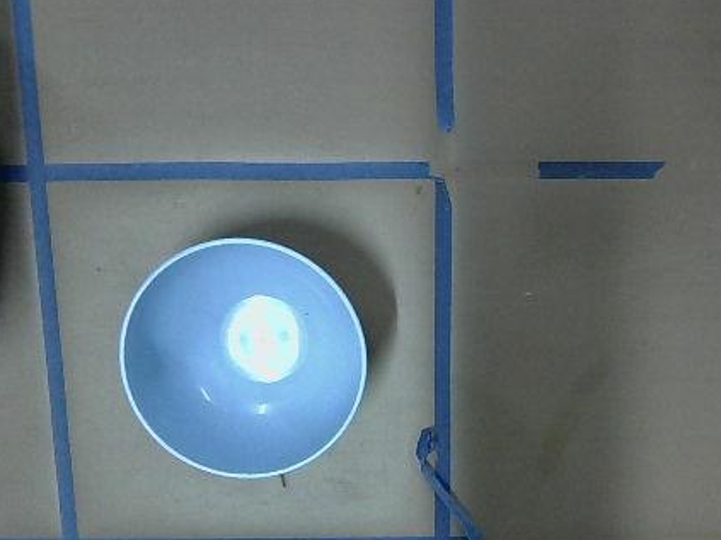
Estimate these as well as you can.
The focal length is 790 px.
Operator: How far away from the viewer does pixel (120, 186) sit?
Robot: I'd say 0.49 m.
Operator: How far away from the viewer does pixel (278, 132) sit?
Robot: I'd say 0.47 m.
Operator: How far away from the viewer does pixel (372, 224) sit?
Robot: I'd say 0.47 m.
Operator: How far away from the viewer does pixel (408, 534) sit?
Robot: I'd say 0.50 m.
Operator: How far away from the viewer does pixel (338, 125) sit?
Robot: I'd say 0.47 m.
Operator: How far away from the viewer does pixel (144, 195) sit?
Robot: I'd say 0.48 m.
